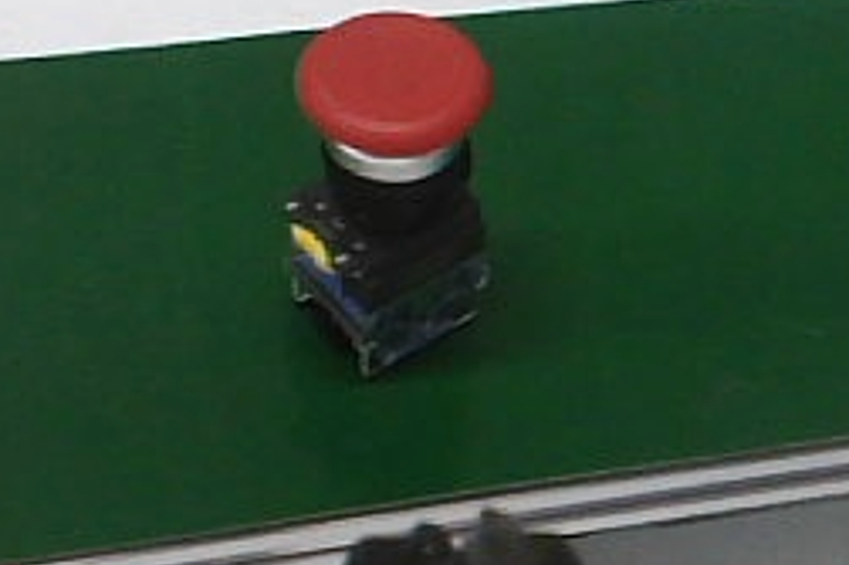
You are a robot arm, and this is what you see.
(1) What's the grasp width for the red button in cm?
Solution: 3.7
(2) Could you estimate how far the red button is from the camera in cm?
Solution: 32.5
